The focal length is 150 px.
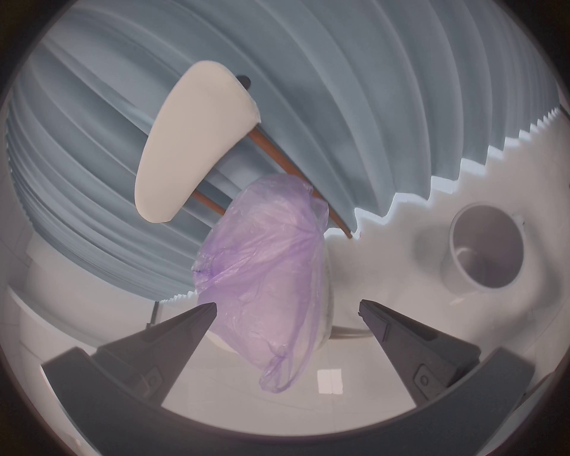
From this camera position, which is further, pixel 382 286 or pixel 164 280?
pixel 164 280

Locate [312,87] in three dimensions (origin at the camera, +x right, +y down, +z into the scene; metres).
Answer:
(0.064, -0.332, 0.279)

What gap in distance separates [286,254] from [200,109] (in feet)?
1.007

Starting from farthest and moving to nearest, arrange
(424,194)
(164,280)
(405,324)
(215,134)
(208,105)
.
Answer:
1. (164,280)
2. (424,194)
3. (215,134)
4. (208,105)
5. (405,324)

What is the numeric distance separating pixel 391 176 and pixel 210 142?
0.651 meters

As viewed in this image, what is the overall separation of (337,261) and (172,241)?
82.6 centimetres

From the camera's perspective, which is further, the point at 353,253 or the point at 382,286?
the point at 353,253

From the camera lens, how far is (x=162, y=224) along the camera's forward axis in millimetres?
584

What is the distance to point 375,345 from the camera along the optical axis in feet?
1.363

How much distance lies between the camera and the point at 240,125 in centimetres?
24.3

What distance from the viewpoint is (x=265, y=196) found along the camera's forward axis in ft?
0.943

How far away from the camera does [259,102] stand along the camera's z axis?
0.981 ft

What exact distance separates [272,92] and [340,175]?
1.221 ft

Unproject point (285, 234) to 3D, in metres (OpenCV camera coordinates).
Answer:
(0.001, 0.009, 0.259)

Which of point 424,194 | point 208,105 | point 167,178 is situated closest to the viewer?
point 208,105

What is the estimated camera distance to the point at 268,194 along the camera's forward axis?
0.941 feet

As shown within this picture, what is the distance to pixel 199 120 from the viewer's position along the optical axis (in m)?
0.240

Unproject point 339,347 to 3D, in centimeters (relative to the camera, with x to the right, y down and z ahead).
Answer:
(21.1, 45.8, 48.7)

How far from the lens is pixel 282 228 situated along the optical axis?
10.45 inches

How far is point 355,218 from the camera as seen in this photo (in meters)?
0.688

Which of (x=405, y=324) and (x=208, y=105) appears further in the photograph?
(x=208, y=105)

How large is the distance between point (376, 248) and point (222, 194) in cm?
65.5

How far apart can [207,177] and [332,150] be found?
0.426m
